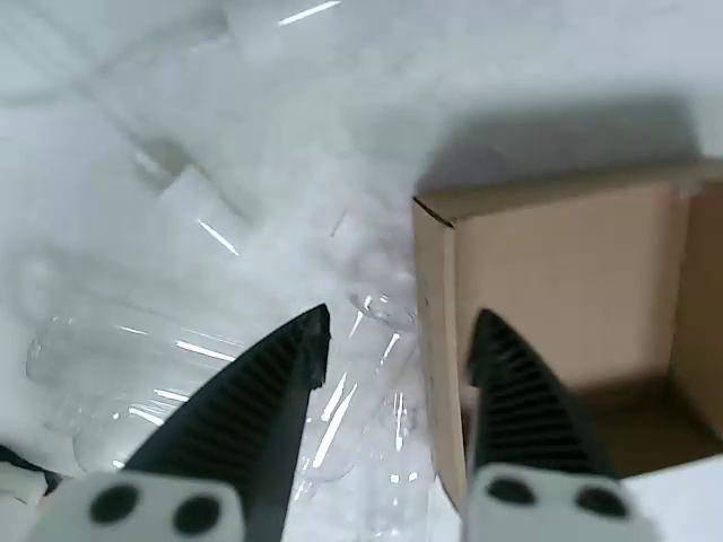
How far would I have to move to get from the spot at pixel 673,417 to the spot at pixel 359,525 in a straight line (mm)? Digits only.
195

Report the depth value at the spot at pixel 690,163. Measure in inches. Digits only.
10.5

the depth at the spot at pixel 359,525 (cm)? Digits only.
29.9

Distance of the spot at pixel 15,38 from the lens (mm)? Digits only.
203

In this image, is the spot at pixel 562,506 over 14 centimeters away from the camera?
No

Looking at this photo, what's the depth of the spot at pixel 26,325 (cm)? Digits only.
23.9

